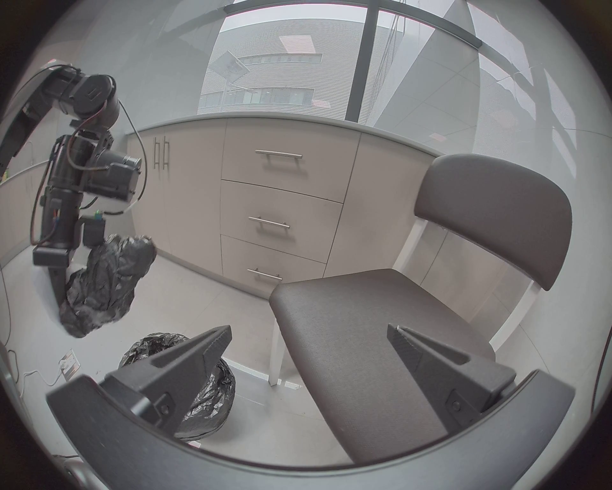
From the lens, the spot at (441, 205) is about 32.6 cm away.
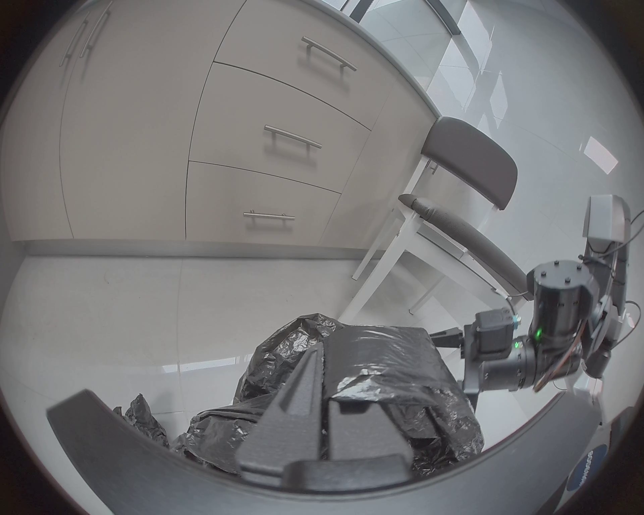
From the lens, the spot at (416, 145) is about 55.0 cm away.
